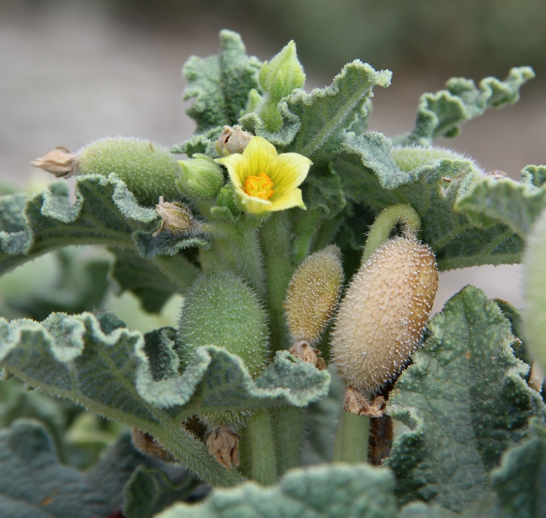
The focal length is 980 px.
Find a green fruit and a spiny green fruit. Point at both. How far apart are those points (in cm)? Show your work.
Green fruit: at (224, 320), depth: about 27.7 cm
Spiny green fruit: at (384, 313), depth: about 26.4 cm
Gap in the image plane: about 4.4 cm
Depth gap = 27.7 - 26.4 = 1.3 cm
Total distance = sqrt(gap in the image plane^2 + depth gap^2) = sqrt(4.4^2 + 1.3^2) = 4.6 cm
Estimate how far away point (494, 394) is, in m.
0.26
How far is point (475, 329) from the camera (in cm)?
27.0
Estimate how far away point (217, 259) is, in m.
0.30
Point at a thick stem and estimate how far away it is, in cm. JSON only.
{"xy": [276, 274], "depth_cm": 30.1}
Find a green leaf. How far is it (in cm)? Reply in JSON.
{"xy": [425, 196], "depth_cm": 28.3}
